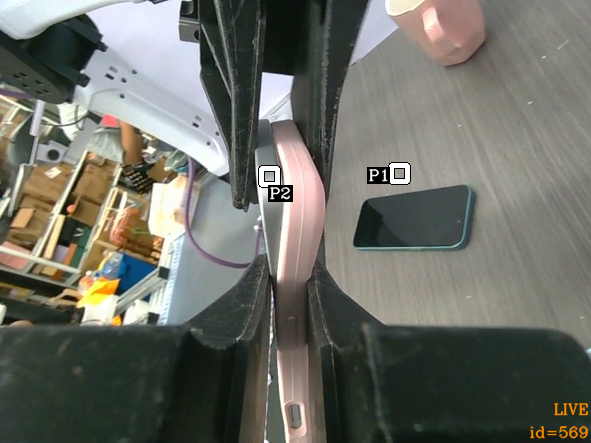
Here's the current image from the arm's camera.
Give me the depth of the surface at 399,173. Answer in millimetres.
approximately 460 millimeters
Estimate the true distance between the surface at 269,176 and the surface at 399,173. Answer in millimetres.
approximately 376 millimeters
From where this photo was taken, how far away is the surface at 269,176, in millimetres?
approximately 113 millimeters
